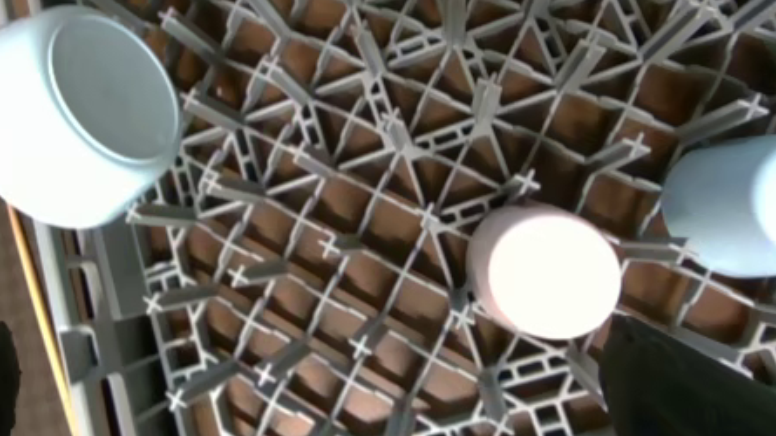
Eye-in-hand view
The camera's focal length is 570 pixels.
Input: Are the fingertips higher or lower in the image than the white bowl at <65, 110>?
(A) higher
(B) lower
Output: (B) lower
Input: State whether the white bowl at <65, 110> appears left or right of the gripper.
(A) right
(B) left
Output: (B) left
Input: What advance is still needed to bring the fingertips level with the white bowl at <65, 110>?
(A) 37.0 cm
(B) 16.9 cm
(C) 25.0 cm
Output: (B) 16.9 cm
